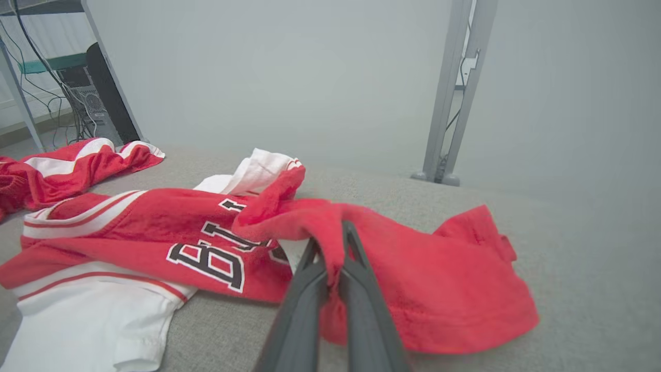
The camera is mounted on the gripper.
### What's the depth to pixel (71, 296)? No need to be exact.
20 centimetres

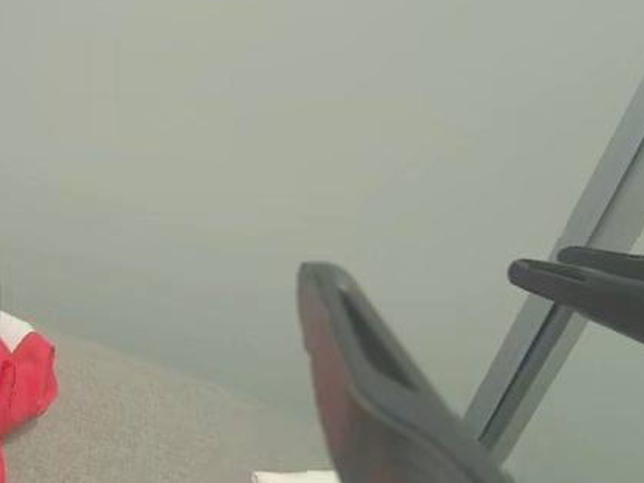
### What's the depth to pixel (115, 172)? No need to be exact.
72 centimetres

